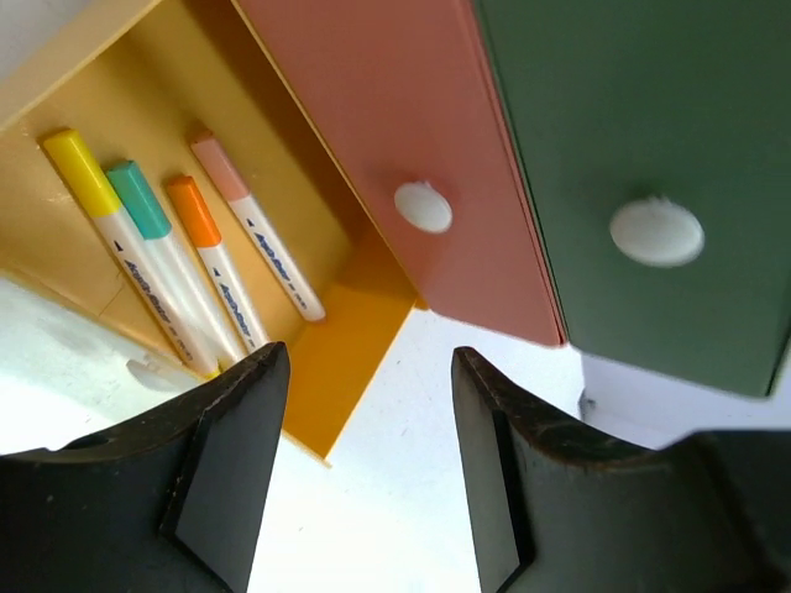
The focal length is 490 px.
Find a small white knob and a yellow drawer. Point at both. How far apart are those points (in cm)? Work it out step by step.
Small white knob: pixel (422, 204), depth ≈ 16.3 cm
Yellow drawer: pixel (139, 73), depth ≈ 18.7 cm
Offset in the image plane ≈ 12.2 cm
Depth offset = 18.7 − 16.3 = 2.4 cm
Straight-line distance = √(offset in the image plane² + depth offset²) = √(12.2² + 2.4²) = 12.4 cm
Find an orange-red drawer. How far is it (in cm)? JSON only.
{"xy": [388, 77], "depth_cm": 13.1}
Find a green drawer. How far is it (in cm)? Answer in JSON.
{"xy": [635, 99], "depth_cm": 10.0}
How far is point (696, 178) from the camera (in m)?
0.11
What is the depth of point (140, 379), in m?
0.21
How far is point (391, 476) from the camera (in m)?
0.41
